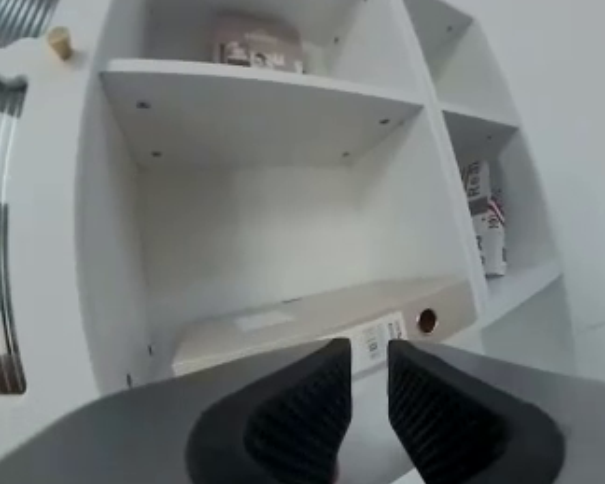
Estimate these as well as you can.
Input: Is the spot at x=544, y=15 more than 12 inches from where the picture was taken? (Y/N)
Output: Y.
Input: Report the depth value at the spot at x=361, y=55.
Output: Approx. 45.5 centimeters.
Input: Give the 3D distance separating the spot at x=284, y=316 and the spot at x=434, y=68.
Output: Approx. 71.4 centimeters.
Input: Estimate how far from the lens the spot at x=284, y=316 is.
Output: Approx. 34.1 centimeters.
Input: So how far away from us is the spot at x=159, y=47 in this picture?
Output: Approx. 44.2 centimeters.
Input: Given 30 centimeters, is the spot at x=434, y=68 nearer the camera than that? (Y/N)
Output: N.
